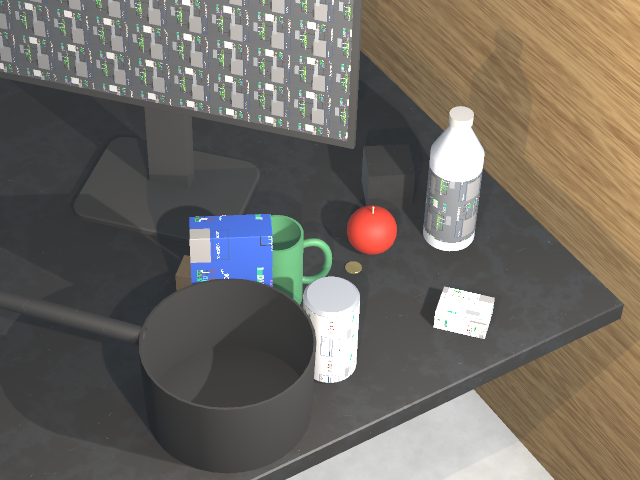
> How far do you reckon point (223, 442) is from the monitor seen at (184, 78)?
(a) 1.82 metres (b) 3.52 metres (c) 0.94 metres (d) 0.49 metres
d
> The bottle seen at (454, 184) vs point (405, 25): is the first one farther from the camera?
(a) No (b) Yes
a
> is the camera less than 1 metre away from the can seen at (333, 326)
(a) No (b) Yes
a
> Quick one: depth of the pot seen at (214, 367)?
(a) 4.10 metres (b) 0.87 metres (c) 1.89 metres (d) 8.89 metres
c
> Find the depth of the monitor seen at (184, 78).
(a) 1.96 metres (b) 3.43 metres
a
> What's the camera's distance to point (60, 71)?
(a) 1.07 metres (b) 2.01 metres
b
